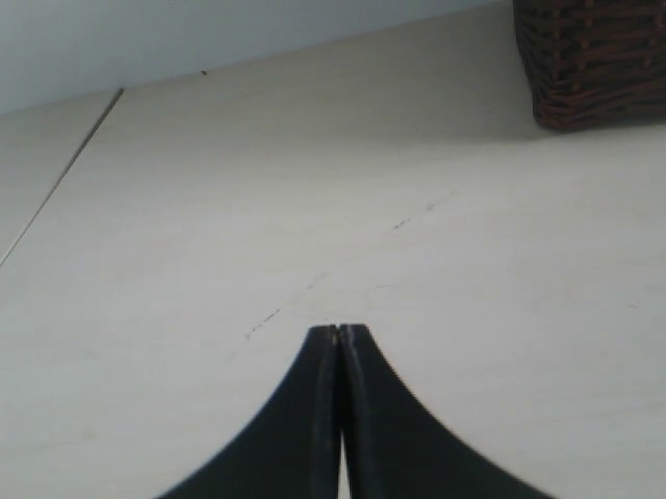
Operator: Find the offset of the wicker basket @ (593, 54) from the fingertip point, expressed in the gripper frame. (in inches)
Robot: Right: 6.9 inches, up: 2.3 inches, forward: 10.5 inches
